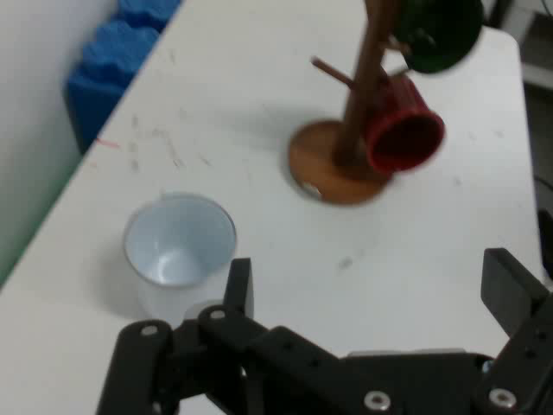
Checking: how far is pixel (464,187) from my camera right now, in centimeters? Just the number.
68.8
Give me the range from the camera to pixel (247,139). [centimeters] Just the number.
69.9
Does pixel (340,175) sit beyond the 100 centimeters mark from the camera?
No
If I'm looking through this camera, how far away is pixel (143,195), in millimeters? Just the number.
616
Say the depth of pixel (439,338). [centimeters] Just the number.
55.4
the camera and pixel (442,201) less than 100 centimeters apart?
Yes
